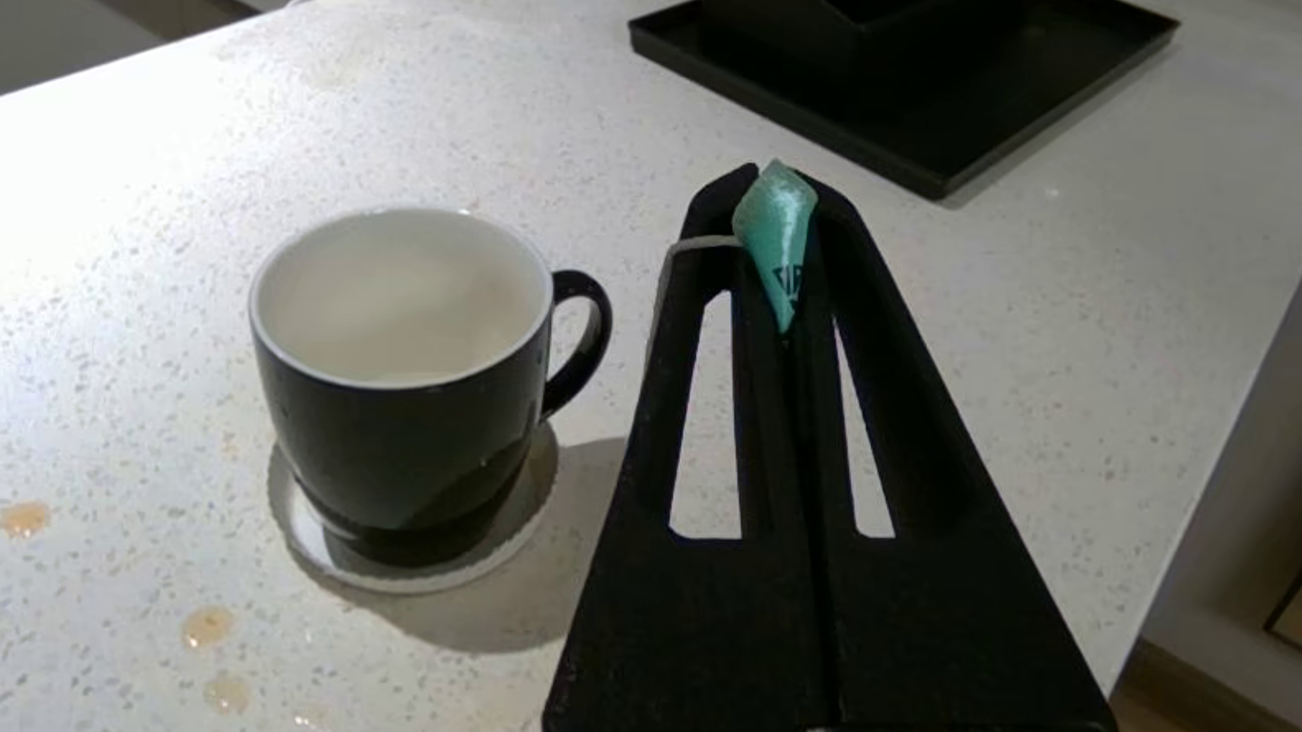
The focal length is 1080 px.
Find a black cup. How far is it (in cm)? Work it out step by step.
Pixel: (409, 295)
Opposite edges: (308, 495), (492, 224)
Span in pixels = √((492 − 308)² + (495 − 224)²) = 328 px
Physical span ≈ 10.5 cm
Depth = focal length × physical span ÷ span in pixels = 1080 × 10.5 ÷ 328 = 34.6 cm
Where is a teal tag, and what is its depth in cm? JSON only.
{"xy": [776, 204], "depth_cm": 10.9}
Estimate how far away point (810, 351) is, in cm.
10.3
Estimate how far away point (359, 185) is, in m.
0.546
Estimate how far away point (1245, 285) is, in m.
0.562
